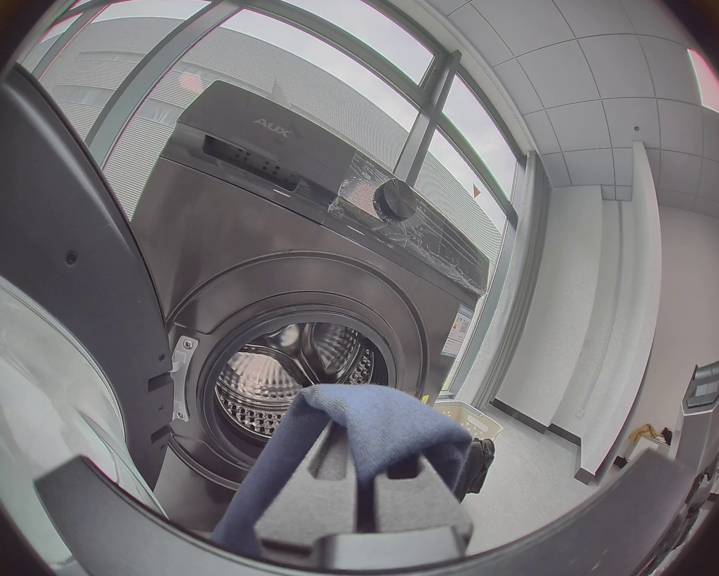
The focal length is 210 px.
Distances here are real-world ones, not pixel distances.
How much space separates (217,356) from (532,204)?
2540 millimetres

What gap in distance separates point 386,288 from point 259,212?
19.9 centimetres

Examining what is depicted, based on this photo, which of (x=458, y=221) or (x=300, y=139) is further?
(x=458, y=221)

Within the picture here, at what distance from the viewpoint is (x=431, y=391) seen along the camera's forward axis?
401mm

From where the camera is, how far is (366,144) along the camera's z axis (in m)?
1.04

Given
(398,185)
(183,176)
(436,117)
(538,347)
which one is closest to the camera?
(183,176)

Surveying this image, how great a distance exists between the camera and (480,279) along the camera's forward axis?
39.9 centimetres

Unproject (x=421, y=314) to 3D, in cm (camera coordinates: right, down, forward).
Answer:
(10.7, 4.6, 34.5)

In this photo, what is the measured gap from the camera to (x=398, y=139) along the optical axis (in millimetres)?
1129

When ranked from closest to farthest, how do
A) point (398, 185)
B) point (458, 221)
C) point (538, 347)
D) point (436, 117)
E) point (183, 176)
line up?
point (183, 176), point (398, 185), point (436, 117), point (458, 221), point (538, 347)

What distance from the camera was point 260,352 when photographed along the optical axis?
512 mm

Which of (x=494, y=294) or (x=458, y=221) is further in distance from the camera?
(x=494, y=294)

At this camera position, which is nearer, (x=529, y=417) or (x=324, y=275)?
(x=324, y=275)

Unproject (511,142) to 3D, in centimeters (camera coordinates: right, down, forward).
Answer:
(164.9, -159.3, 163.5)

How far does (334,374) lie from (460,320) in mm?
422

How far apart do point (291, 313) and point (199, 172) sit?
19.8cm

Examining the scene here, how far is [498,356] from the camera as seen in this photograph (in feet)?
5.39

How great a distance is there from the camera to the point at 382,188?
0.861 ft

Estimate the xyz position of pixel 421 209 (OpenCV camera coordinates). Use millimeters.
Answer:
(97, -124, 308)

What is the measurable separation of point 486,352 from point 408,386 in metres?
1.68

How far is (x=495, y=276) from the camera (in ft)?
5.92

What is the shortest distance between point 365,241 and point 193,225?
209 mm

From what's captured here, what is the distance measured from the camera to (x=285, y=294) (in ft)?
0.82
